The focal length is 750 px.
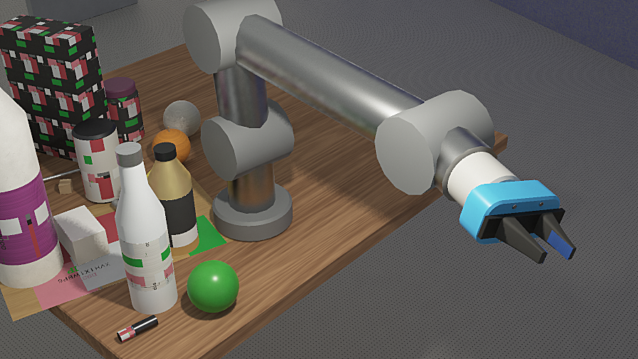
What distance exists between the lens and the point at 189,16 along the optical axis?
964mm

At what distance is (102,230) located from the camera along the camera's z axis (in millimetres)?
1053

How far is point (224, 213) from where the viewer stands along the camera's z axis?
1096mm

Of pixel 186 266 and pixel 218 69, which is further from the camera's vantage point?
pixel 186 266

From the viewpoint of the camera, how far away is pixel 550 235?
28.22 inches

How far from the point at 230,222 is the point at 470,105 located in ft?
1.36

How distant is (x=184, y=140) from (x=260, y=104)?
279mm

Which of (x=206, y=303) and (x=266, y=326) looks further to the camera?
(x=266, y=326)

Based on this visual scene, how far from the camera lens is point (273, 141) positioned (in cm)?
104.1

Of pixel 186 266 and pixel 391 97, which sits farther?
pixel 186 266

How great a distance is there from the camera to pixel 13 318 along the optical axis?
3.174 feet

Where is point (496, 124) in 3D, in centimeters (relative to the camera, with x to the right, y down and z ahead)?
(66.1, -20.5, 280.0)

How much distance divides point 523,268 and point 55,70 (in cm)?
140.4

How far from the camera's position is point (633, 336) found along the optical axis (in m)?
1.87

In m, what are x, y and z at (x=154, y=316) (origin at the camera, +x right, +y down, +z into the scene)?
(-0.207, 0.172, 0.946)

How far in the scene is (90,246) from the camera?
3.453ft

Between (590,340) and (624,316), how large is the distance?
13.9cm
